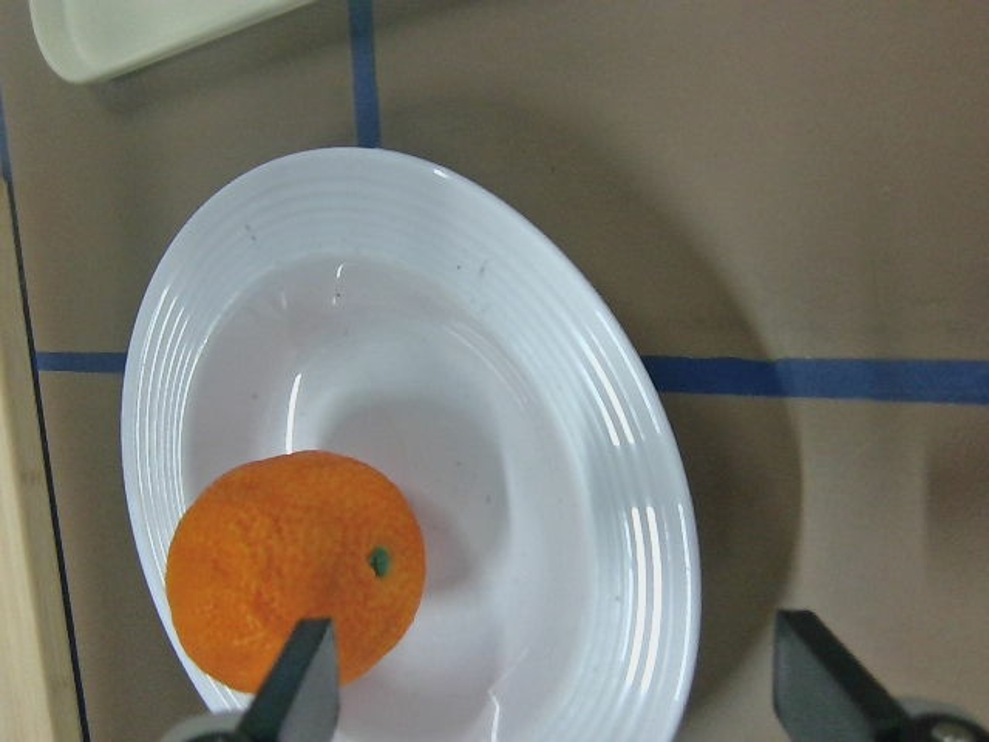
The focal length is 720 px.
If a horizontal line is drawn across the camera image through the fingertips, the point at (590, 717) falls below it.
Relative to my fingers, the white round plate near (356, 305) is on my left.
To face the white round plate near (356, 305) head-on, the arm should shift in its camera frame up.
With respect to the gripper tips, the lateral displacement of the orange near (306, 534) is 6 cm left.
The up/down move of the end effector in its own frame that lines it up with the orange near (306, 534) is 1 cm up.
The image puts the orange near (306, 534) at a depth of 19 cm.
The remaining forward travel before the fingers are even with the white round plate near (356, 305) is 7 cm.
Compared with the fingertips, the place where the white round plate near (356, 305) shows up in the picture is higher.
